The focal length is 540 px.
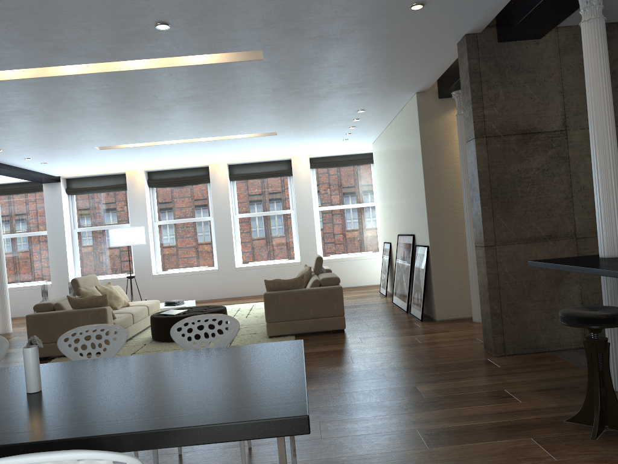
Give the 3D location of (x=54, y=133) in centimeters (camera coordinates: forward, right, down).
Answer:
(753, -359, -138)

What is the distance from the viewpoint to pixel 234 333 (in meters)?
3.33

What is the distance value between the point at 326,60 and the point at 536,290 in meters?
2.99

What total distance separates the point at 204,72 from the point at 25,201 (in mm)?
8710

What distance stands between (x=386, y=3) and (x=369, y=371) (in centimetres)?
309

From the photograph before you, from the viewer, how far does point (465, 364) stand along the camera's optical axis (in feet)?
15.7

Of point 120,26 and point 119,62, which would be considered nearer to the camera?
point 120,26

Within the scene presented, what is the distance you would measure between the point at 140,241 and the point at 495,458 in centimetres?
914

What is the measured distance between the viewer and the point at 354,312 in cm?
837

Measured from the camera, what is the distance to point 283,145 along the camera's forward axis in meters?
10.2

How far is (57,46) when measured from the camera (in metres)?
4.40

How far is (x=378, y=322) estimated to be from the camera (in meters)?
7.28

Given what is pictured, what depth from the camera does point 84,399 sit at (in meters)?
2.06

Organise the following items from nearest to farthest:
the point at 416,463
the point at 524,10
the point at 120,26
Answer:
the point at 416,463 < the point at 120,26 < the point at 524,10

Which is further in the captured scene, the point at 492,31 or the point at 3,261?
the point at 3,261

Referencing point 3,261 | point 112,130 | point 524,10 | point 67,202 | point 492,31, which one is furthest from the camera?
point 67,202

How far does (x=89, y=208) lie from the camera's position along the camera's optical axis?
40.0 ft

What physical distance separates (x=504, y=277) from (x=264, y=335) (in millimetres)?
3253

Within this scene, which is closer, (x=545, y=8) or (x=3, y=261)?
(x=545, y=8)

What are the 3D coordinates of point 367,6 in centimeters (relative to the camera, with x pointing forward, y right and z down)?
(415, 45, -174)

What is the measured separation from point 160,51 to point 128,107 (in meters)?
1.99

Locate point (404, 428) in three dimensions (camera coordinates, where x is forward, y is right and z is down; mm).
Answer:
(3404, 605, 1249)

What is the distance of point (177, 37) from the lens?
14.5 feet
